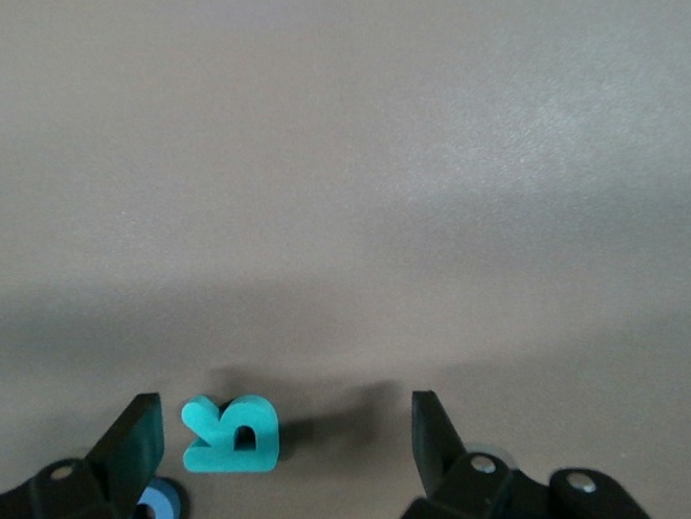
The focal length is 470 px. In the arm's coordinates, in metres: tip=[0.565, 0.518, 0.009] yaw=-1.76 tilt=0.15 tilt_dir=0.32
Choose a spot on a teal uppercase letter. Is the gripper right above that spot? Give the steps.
Teal uppercase letter: at (231, 434)
Where the gripper would land: (290, 392)
Gap right in the picture ≈ -0.020 m
Gap up in the picture ≈ -0.012 m
Picture right, in the arm's axes = (cos(yaw), sin(yaw)) = (cos(-1.76), sin(-1.76)) = (-0.188, -0.982)
Picture up, in the arm's axes = (-sin(yaw), cos(yaw)) = (0.982, -0.188)
Move = gap right * picture right + gap up * picture up = -0.020 * (-0.188, -0.982) + (-0.012) * (0.982, -0.188) = (-0.008, 0.022) m
Target = tip + move = (0.565, 0.518) + (-0.008, 0.022) = (0.557, 0.540) m
Distance to move = sqrt((-0.008)^2 + 0.022^2) = 0.023 m
Lined up (within 0.02 m)? 0.023 >= 0.02, so no
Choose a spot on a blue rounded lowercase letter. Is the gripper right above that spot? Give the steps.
Blue rounded lowercase letter: at (163, 501)
Where the gripper would land: (290, 392)
Gap right in the picture ≈ -0.046 m
Gap up in the picture ≈ -0.037 m
Picture right, in the arm's axes = (cos(yaw), sin(yaw)) = (cos(-1.76), sin(-1.76)) = (-0.188, -0.982)
Picture up, in the arm's axes = (-sin(yaw), cos(yaw)) = (0.982, -0.188)
Move = gap right * picture right + gap up * picture up = -0.046 * (-0.188, -0.982) + (-0.037) * (0.982, -0.188) = (-0.028, 0.052) m
Target = tip + move = (0.565, 0.518) + (-0.028, 0.052) = (0.537, 0.570) m
Distance to move = sqrt((-0.028)^2 + 0.052^2) = 0.059 m
Lined up (within 0.02 m)? 0.059 >= 0.02, so no
